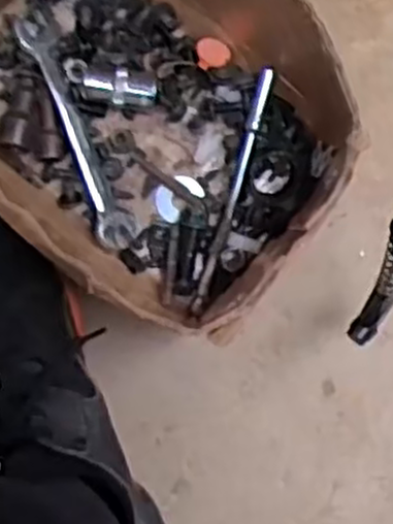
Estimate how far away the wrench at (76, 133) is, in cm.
44.4
